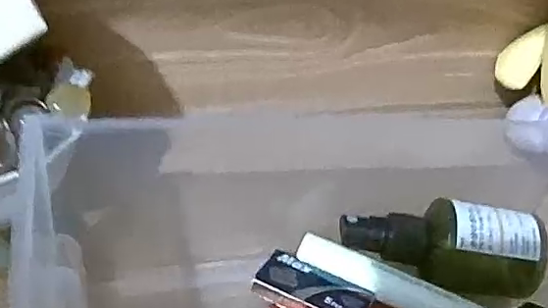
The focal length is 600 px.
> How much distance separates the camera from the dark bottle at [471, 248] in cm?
About 25 centimeters.
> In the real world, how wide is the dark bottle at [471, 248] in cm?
About 4 centimeters.
